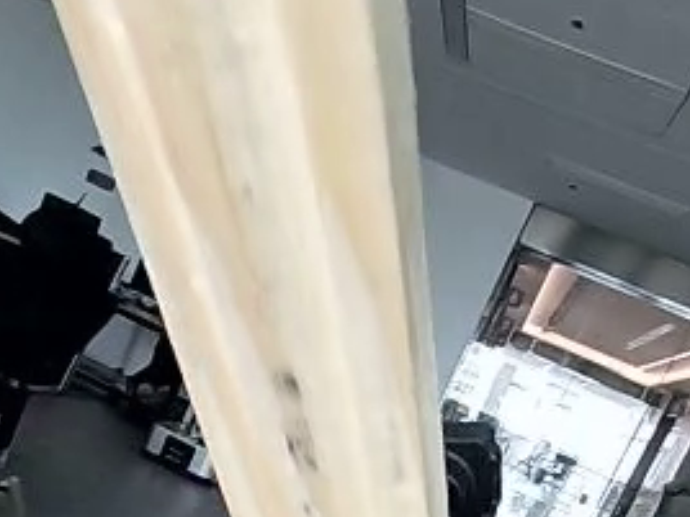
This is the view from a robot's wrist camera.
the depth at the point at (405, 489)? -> 4.6 in
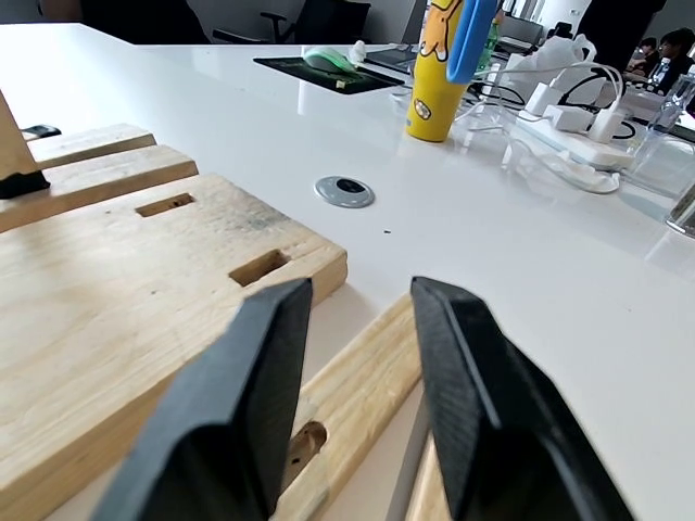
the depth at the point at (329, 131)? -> 17.4 in
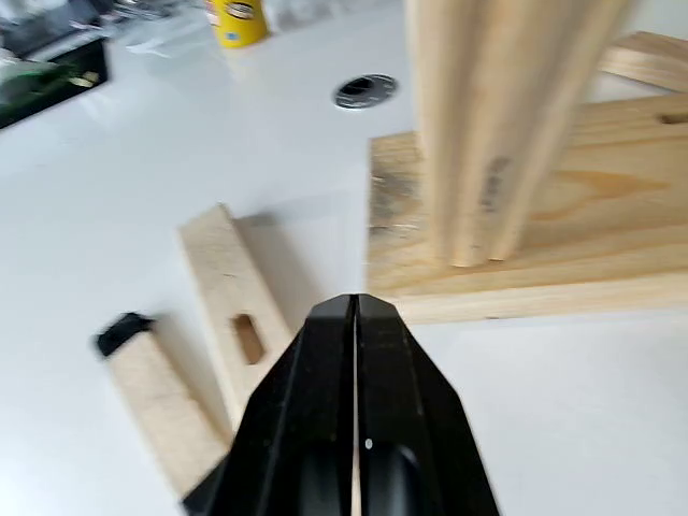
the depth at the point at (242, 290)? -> 7.0 in
